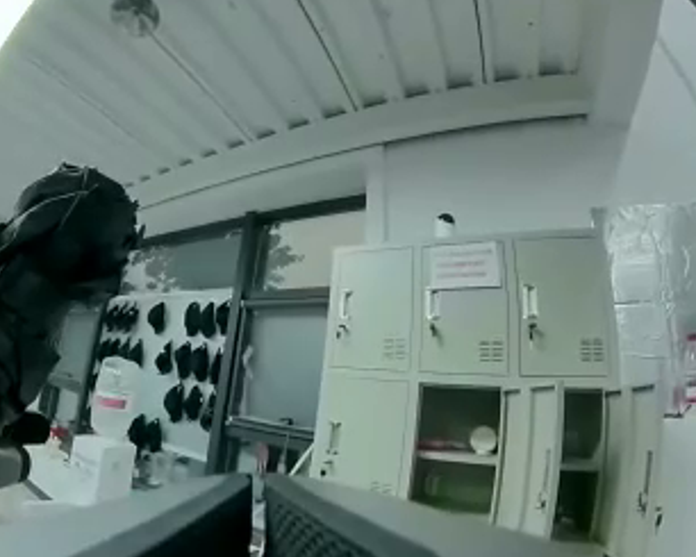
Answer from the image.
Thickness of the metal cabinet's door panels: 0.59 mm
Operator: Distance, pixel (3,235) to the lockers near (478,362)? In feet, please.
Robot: Roughly 3.6 ft in a straight line.
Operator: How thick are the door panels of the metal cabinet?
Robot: 0.59 mm
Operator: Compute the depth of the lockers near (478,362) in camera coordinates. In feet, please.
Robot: It's roughly 3.4 ft from the lens.
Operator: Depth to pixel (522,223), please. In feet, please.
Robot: 5.3 ft or so.
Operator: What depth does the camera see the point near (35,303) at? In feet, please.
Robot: The depth is 0.5 ft.
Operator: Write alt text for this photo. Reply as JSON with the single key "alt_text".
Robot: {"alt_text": "Tilted view of a room with pale metal lockers, a dark-framed window and a white board holding rows of black items"}
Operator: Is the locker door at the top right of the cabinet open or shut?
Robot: Shut
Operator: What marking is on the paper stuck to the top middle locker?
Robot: It has lines of reddish print on a pale background.
